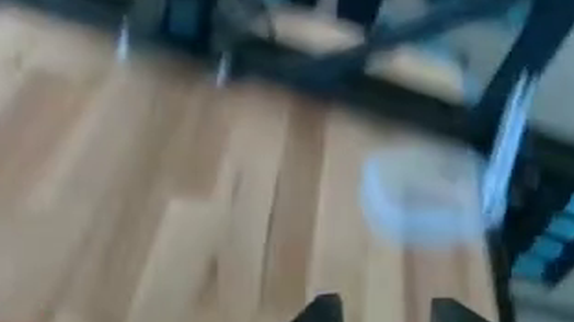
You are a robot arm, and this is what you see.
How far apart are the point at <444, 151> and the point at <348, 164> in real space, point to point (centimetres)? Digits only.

12.4

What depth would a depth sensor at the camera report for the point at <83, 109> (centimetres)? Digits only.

56.2

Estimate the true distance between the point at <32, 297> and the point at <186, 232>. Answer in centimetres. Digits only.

12.4

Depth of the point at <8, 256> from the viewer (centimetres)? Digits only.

43.4

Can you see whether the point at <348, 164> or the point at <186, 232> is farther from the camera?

point at <348, 164>

